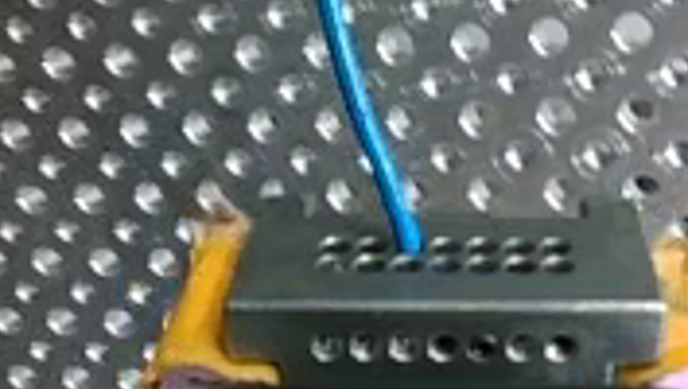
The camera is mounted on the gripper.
**Give an estimate of the distance between the connector at (437, 320) and point (336, 363). Measure in inches. Leave out the unit.**
0.5

**Who's closer to the camera, the connector at (437, 320) or point (161, 223)?**
connector at (437, 320)

**depth from camera for point (110, 293)
Measure in inches. Leave out the unit.**
14.0

